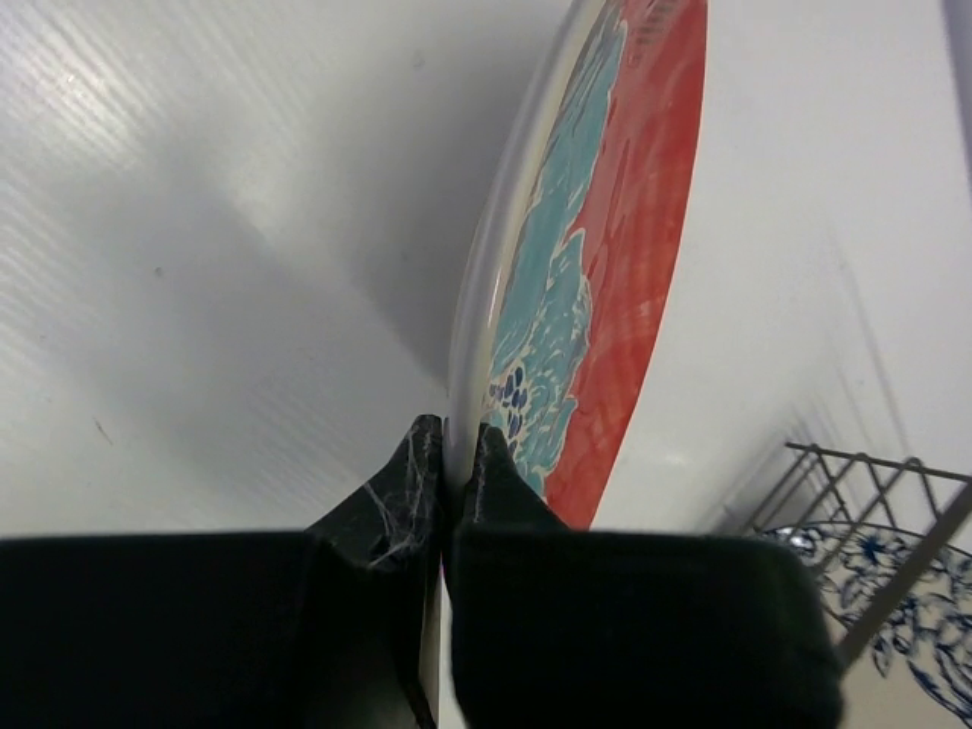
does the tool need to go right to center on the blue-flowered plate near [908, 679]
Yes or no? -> Yes
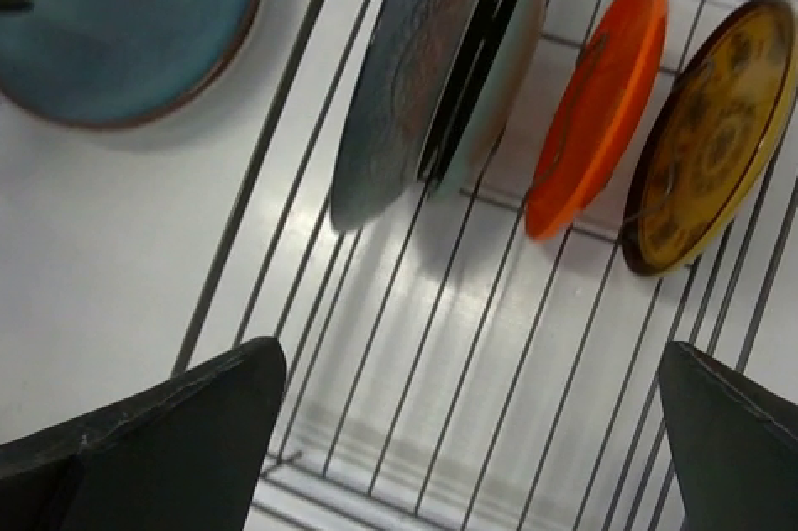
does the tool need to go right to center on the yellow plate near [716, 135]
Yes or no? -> Yes
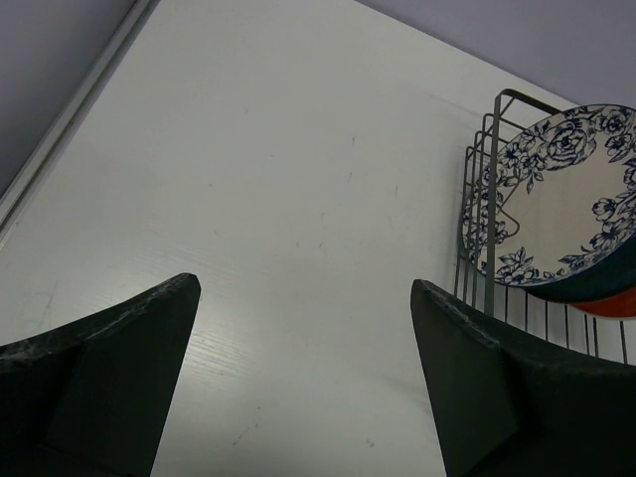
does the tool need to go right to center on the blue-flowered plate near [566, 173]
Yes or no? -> Yes
